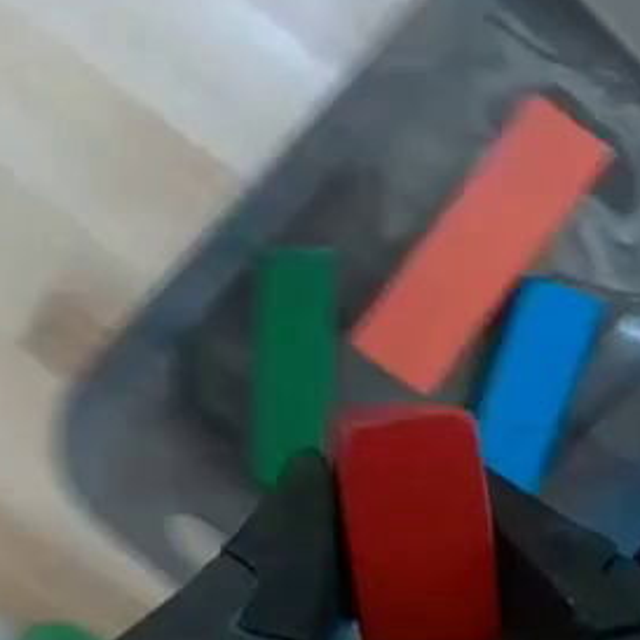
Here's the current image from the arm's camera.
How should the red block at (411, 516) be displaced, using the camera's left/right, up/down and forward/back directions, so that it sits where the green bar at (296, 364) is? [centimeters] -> Left 1.7 cm / up 1.5 cm / forward 15.0 cm.
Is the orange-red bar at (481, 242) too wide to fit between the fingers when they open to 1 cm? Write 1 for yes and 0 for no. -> 1
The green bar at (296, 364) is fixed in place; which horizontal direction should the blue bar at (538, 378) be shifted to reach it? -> Left.
